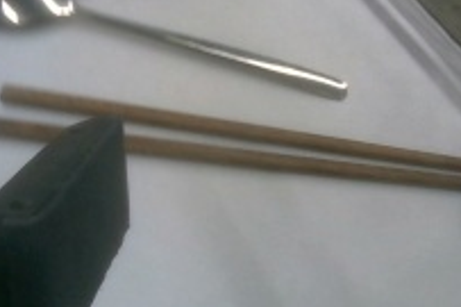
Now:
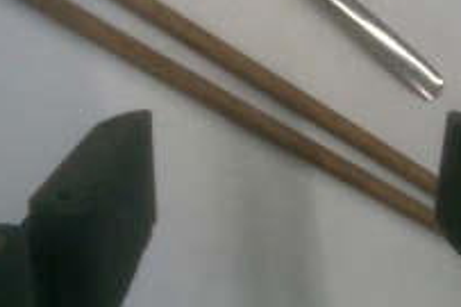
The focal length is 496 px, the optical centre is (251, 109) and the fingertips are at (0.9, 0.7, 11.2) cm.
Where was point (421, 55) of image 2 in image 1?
[322, 73]
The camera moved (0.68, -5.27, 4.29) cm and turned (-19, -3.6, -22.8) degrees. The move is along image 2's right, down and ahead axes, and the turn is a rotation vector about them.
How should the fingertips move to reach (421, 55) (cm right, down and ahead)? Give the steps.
In image 1: (322, 73)
Lens distortion: small
Without the rotation = (322, 73) rotated by (19, 3.6, 22.8) degrees = (403, -59)
Shift in y = -59 - 55 = -114 px
Pixels from centre = -59 - 109 = -168 px
Depth = (focal length * move down - pixels from centre * move ahead) / shift = (496 * (-5.27) - (-168) * 4.29) / (-114) = (-2613.92 - (-720.72)) / (-114) = -1893.2 / (-114) = 16.6 cm
Right of the camera = (x - centre x) * depth / focal length = (421 - 251) * 16.6 / 496 = 5.7 cm
Down from the camera = (y - centre y) * depth / focal length = (55 - 109) * 16.6 / 496 = -1.8 cm
From the fingertips = (right, down, depth) - fingertips = (5.7, -1.8, 16.6) - (0.9, 0.7, 11.2) = (4.8, -2.5, 5.4) cm
Between the fingers? no
